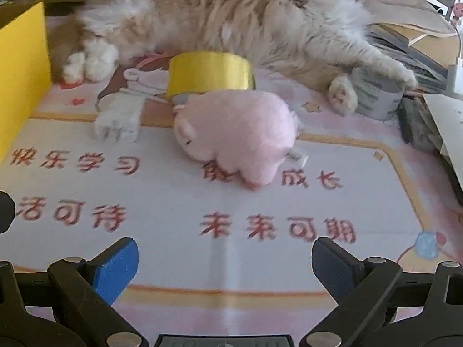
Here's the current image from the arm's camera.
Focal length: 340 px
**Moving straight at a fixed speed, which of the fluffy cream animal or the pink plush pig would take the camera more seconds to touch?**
the fluffy cream animal

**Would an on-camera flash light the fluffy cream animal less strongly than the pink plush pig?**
yes

